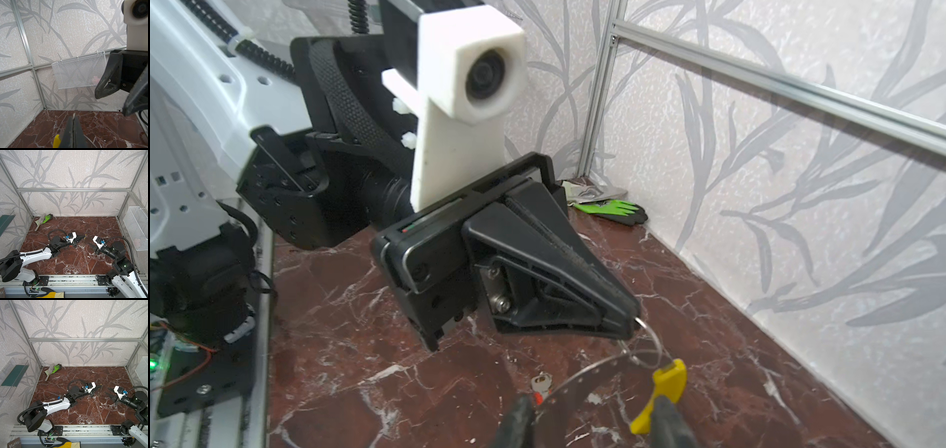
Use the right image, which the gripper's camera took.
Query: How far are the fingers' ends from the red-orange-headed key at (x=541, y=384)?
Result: Roughly 0.405m.
